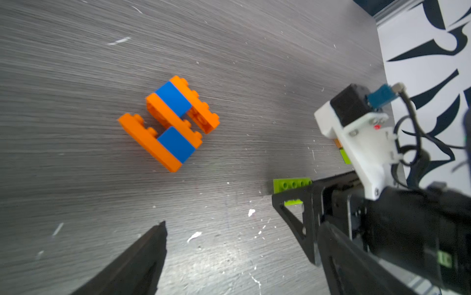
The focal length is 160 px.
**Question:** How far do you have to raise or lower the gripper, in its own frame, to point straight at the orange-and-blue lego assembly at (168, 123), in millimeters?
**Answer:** up by 31mm

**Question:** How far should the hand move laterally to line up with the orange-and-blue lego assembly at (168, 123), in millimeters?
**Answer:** left by 70mm

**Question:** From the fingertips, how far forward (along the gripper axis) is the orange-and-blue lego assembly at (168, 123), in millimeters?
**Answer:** 91mm

